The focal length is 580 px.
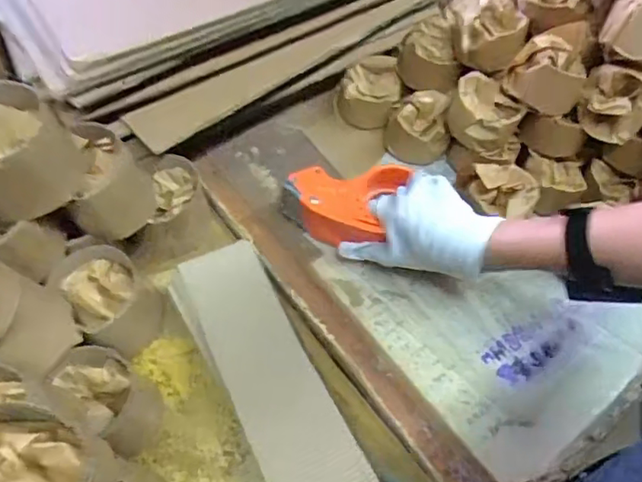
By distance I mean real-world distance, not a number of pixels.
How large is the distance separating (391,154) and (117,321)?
36.3cm

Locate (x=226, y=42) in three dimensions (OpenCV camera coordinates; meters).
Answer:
(-0.094, -0.201, 0.593)

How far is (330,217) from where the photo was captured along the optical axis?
1.955ft

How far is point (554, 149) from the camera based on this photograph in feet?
2.100

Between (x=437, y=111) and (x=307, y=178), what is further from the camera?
(x=437, y=111)

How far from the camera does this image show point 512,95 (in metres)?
0.614

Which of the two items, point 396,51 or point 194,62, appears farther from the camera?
point 396,51

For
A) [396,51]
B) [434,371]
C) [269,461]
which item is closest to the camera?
[269,461]

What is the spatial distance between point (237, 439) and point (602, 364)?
1.207 ft

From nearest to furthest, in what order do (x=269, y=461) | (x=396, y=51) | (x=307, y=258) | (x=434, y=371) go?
(x=269, y=461) → (x=434, y=371) → (x=307, y=258) → (x=396, y=51)

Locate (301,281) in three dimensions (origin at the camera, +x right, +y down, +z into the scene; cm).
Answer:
(-2.0, 4.3, 62.0)

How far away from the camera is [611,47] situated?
1.858 ft

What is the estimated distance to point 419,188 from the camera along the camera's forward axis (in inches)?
22.87

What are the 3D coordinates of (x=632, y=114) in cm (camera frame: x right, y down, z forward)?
(32.2, -13.1, 57.0)

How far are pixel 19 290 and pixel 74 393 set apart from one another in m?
0.100

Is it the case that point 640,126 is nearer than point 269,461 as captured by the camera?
No

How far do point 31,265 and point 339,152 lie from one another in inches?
14.98

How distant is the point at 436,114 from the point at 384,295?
0.239 m

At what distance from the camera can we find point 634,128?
58.0cm

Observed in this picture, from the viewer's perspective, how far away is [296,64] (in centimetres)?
67.9

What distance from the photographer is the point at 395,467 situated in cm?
51.6

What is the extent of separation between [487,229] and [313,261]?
18.9cm

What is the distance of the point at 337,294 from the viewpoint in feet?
2.013
